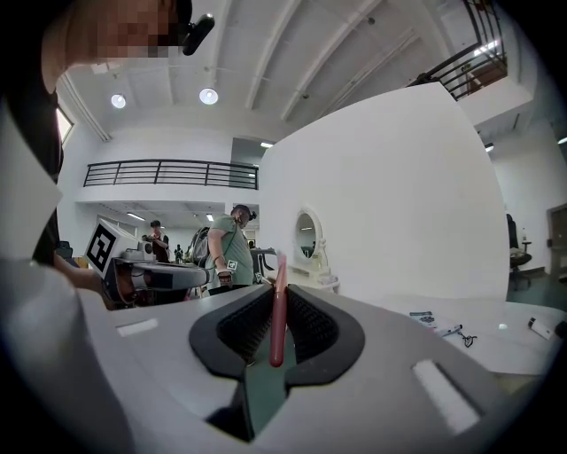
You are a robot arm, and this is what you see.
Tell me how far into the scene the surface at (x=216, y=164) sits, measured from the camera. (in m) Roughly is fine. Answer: 3.46 metres
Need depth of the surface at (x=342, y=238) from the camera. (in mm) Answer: 1154 millimetres
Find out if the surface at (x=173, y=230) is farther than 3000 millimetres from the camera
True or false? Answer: true
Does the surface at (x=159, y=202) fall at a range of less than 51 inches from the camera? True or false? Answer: false
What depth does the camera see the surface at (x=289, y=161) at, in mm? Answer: 2119 millimetres
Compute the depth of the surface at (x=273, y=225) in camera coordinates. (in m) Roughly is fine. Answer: 2.66 metres
